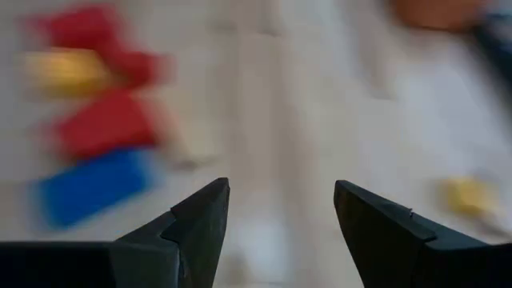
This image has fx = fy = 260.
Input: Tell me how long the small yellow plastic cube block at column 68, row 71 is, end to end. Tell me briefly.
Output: 6.4 cm end to end.
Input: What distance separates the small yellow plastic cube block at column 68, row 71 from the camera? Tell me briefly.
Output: Estimated at 20.4 cm.
